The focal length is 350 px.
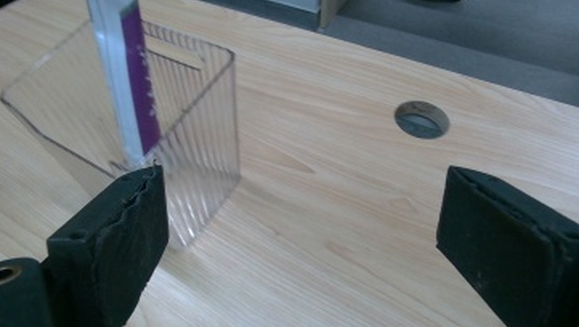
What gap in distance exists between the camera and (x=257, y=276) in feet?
0.776

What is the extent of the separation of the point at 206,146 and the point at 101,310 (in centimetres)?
14.8

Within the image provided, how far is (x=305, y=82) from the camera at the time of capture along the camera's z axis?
1.183 feet

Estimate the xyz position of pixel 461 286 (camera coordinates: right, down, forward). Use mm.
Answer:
(114, 82, 236)

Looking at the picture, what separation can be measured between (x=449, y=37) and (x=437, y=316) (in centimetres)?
151.0

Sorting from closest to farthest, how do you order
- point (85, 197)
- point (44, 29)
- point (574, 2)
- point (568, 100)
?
point (85, 197)
point (44, 29)
point (568, 100)
point (574, 2)

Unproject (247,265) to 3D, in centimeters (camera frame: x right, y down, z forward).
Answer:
(-2.9, 7.1, 24.1)

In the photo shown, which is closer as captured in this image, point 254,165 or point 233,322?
point 233,322

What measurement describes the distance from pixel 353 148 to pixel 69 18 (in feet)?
1.330

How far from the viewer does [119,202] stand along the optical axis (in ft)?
0.235

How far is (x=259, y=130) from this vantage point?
1.049 feet

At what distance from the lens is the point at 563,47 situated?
144.2 centimetres

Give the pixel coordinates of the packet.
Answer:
[127, 66]

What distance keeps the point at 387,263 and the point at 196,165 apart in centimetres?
14.6

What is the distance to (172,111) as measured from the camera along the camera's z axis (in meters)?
0.264

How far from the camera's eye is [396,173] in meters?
0.291

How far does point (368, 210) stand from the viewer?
0.270 meters

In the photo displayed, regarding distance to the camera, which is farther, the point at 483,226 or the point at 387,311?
the point at 387,311

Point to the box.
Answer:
[175, 114]
